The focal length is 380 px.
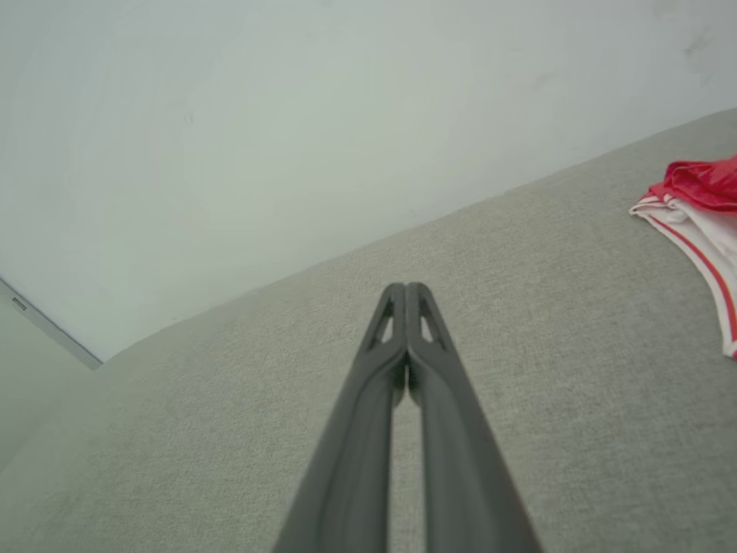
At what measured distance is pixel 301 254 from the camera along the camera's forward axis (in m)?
0.771

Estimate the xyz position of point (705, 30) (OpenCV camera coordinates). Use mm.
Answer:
(455, -335, 446)

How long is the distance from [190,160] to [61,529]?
1.874 ft

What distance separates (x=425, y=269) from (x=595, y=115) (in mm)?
406

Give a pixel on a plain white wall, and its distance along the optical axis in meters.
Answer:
(220, 116), 0.651 meters

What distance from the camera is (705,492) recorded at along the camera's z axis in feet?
0.452

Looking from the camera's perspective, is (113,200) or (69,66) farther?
(113,200)

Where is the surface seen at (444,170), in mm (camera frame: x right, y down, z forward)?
(128, -179, 623)

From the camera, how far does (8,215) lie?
2.835ft

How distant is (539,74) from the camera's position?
52.0 centimetres

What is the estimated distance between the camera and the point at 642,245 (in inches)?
9.77

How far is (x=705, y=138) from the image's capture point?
0.317 meters

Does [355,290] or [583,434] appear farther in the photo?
[355,290]

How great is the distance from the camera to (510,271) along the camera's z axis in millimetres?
298

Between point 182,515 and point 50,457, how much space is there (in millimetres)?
329

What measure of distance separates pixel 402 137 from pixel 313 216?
0.736 feet

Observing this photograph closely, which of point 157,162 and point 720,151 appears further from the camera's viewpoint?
point 157,162

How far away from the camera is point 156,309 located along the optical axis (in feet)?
3.100
